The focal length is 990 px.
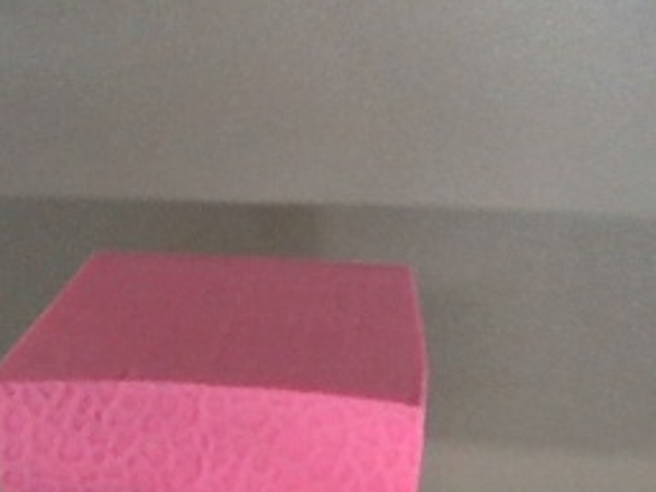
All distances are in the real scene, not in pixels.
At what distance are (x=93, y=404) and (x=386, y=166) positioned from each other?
0.382ft

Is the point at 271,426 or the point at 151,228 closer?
the point at 271,426

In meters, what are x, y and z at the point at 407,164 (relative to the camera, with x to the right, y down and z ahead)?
(0.018, -0.019, 0.226)

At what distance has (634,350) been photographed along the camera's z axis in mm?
242

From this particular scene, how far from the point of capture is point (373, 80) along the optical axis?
219 mm

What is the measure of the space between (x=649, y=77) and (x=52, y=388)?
15.1 centimetres

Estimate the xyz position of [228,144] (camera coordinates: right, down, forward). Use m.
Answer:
(-0.023, -0.023, 0.224)

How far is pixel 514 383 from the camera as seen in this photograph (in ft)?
0.807

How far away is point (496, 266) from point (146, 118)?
0.290 ft

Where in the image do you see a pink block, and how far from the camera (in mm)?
(213, 480), 127 mm

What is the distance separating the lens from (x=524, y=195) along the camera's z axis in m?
0.228

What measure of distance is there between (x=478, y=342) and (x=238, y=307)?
105 millimetres

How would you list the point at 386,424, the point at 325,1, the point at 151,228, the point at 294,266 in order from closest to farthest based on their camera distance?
the point at 386,424 < the point at 294,266 < the point at 325,1 < the point at 151,228

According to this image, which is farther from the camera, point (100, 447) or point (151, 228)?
point (151, 228)

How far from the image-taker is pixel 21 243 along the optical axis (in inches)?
9.20

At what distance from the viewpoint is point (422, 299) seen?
0.238m

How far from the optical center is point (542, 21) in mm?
213

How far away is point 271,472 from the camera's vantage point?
12.6 centimetres
